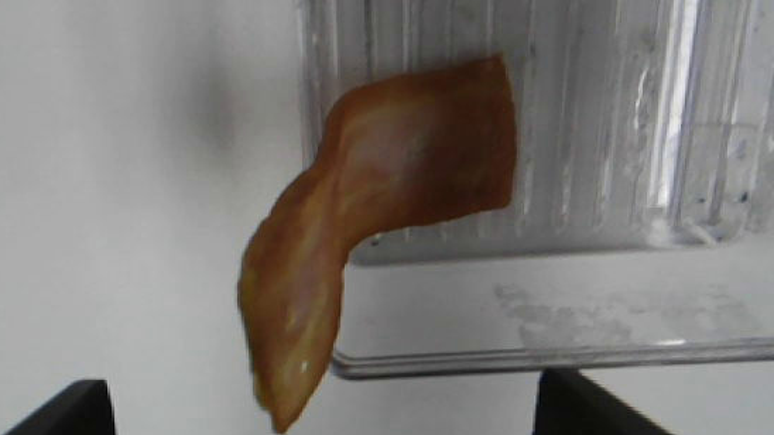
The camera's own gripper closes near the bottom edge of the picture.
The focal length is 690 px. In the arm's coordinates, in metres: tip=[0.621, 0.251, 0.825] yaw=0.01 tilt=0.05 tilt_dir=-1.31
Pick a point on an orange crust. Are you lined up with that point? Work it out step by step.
Orange crust: pixel (417, 150)
Spot straight below the gripper: (316, 361)
Error right in the picture ≈ 0.028 m
Error up in the picture ≈ 0.025 m
Picture right, in the arm's axes = (cos(yaw), sin(yaw)) = (cos(0.01), sin(0.01)) = (1.000, 0.010)
Picture up, in the arm's axes = (-sin(yaw), cos(yaw)) = (-0.010, 1.000)
Move = error right * picture right + error up * picture up = 0.028 * (1.000, 0.010) + 0.025 * (-0.010, 1.000) = (0.028, 0.025) m
Target = tip + move = (0.621, 0.251) + (0.028, 0.025) = (0.649, 0.276) m
Distance to move = sqrt(0.028^2 + 0.025^2) = 0.038 m
Lined up (within 0.02 m)? 0.038 >= 0.02, so no
